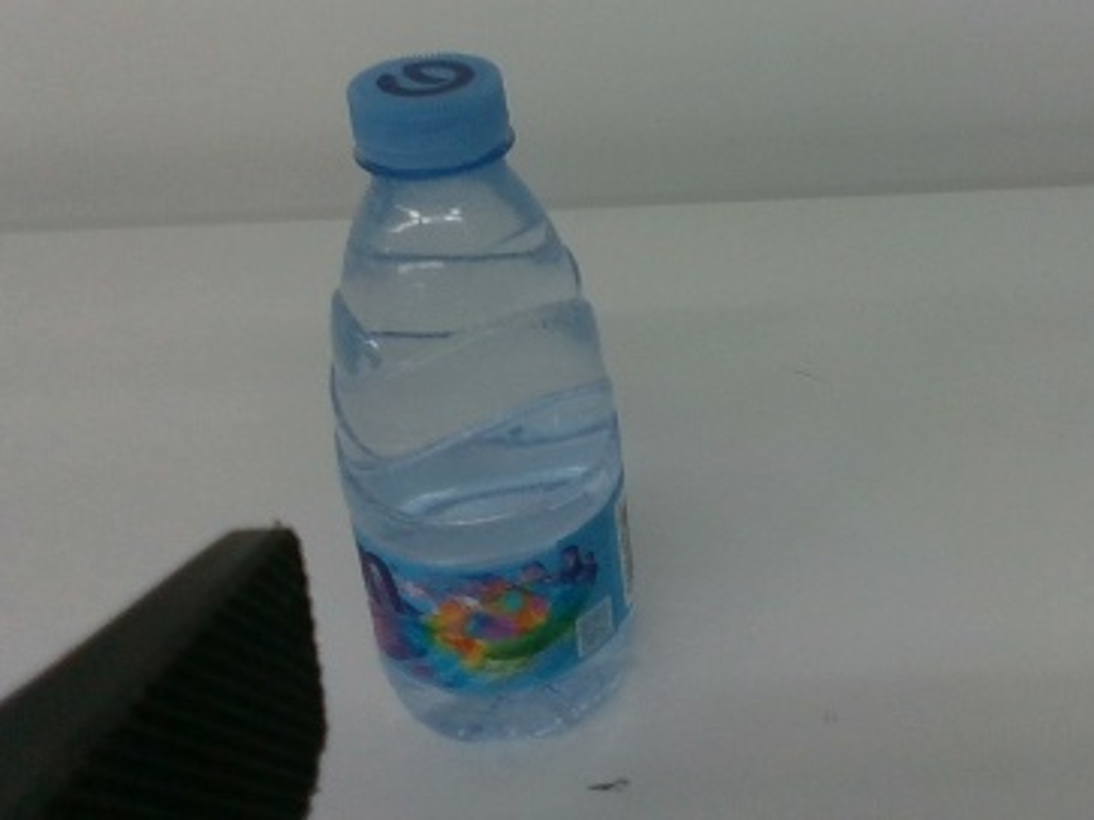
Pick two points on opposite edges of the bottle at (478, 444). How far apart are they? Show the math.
True size ≈ 16.0 cm
Opposite edges: (443, 55), (505, 736)
Apparent size = √((505 - 443)² + (736 - 55)²) = 684 px
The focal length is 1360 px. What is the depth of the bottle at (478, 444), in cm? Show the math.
Depth = focal length · true size / apparent size = 1360 · 16.0 / 684 = 31.8 cm
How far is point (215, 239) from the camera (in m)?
0.58
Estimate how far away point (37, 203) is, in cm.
64.9
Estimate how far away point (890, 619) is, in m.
0.36
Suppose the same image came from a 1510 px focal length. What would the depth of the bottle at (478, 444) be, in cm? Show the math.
Depth = focal length · true size / apparent size = 1510 · 16.0 / 684 = 35.3 cm
